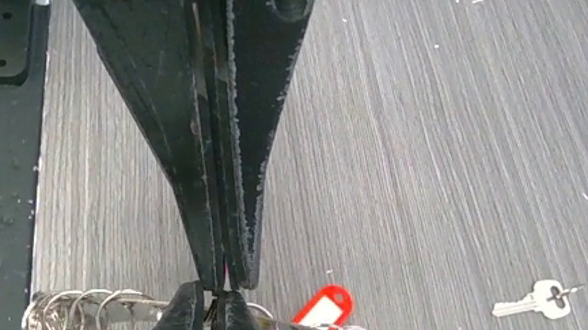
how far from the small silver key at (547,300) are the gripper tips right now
275 millimetres
